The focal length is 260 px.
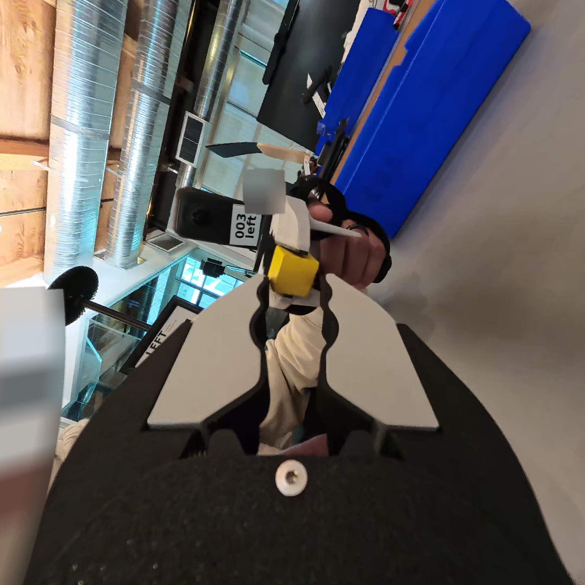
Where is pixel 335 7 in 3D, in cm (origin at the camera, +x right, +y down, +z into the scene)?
(49.4, -323.6, 302.2)

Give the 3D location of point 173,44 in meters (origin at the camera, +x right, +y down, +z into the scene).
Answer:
(-1.205, -2.518, 2.706)

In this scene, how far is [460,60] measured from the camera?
301mm

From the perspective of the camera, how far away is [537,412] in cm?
13.1

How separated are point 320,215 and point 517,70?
307mm

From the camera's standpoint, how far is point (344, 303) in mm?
103

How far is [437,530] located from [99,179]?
3537 millimetres

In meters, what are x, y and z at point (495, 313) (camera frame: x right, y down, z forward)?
(0.139, 0.014, 0.178)

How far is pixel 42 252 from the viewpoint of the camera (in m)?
3.261

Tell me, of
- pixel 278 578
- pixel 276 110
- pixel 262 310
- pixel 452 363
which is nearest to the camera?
pixel 278 578

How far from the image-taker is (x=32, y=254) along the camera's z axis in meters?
3.147

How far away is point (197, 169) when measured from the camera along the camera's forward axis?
174.69 inches

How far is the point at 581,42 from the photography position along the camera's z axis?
0.704ft

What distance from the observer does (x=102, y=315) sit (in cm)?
377.0

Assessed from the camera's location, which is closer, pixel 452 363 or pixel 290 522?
pixel 290 522

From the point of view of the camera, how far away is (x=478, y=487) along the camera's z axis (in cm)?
5.1

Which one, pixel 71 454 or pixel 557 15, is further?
pixel 557 15

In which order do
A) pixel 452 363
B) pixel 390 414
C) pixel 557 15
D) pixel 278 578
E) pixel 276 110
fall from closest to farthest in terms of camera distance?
pixel 278 578 < pixel 390 414 < pixel 452 363 < pixel 557 15 < pixel 276 110

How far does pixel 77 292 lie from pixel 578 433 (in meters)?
2.040

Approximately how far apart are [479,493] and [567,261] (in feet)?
0.550

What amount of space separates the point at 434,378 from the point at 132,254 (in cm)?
440.7

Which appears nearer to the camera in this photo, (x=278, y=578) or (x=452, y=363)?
(x=278, y=578)

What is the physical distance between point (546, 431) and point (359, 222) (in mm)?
184
